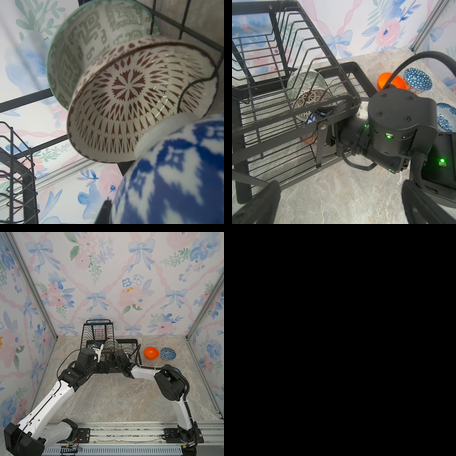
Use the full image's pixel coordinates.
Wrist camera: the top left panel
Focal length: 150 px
Q: How far forward is the grey-green bowl near (81, 36), measured from the fingertips along where the gripper points?
a) 1.7 inches
b) 3.0 inches
A: b
Q: With 2.4 inches more along my pointing direction, would I still be short of the brown-lattice bowl near (134, 94)?
a) No
b) Yes
A: b
Q: Could you tell me how far to the left or right the brown-lattice bowl near (134, 94) is from the fingers (inches)?
A: 0.6 inches right.
Q: Which way to the grey-green bowl near (81, 36) from the tool tip, left or right?
a) right
b) left
A: b
